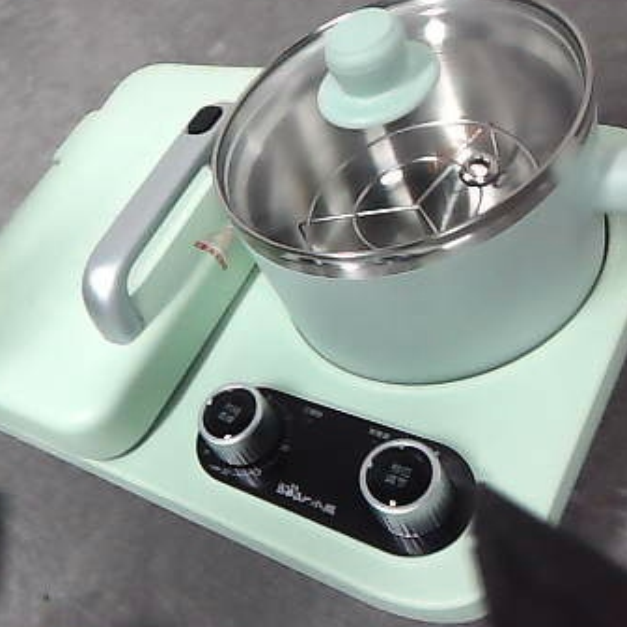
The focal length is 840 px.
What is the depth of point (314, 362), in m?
0.397
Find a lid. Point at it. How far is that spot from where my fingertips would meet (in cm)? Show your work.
Where the fingertips would meet: at (240, 514), depth: about 12.3 cm
Lid: at (407, 129), depth: about 33.4 cm
Ahead = object depth - fingertip depth = 33.4 - 12.3 = 21.1 cm
Right of the fingertips: about 6.8 cm
Down from the fingertips: about -10.2 cm
Total distance = sqrt(ahead^2 + right^2 + down^2) = sqrt(21.1^2 + 6.8^2 + (-10.2)^2) = 24.4 cm
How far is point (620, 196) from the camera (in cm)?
32.0
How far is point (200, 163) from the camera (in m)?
0.417
